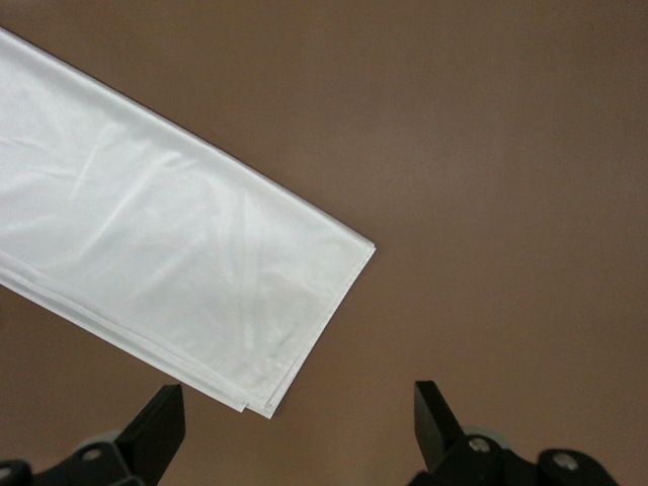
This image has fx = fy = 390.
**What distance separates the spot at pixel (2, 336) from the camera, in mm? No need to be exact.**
Roughly 641 mm.

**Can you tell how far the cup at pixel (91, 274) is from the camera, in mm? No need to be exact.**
I can't tell, because I don't see any cup.

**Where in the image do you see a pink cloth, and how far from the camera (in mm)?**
I don't see a pink cloth.

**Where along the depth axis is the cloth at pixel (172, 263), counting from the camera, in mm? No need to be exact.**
Roughly 628 mm.

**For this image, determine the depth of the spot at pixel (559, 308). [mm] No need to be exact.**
Roughly 634 mm.

